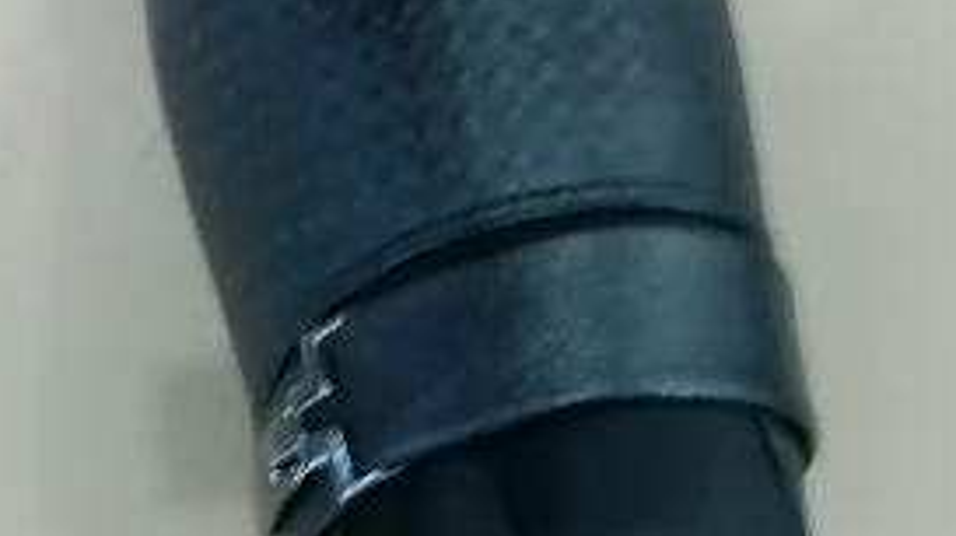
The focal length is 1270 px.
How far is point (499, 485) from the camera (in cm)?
15.2
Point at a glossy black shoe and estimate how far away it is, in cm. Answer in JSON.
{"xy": [435, 8], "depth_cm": 16.2}
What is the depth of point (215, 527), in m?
0.248
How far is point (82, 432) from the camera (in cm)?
23.9
